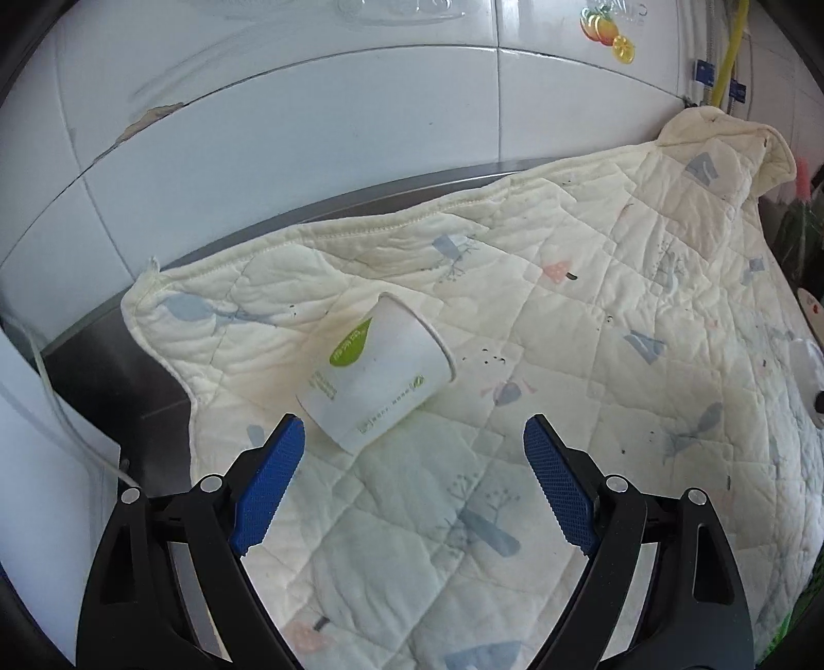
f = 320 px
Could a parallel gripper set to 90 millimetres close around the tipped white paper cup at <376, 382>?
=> yes
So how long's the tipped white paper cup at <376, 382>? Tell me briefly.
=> The actual length of the tipped white paper cup at <376, 382> is close to 83 millimetres.
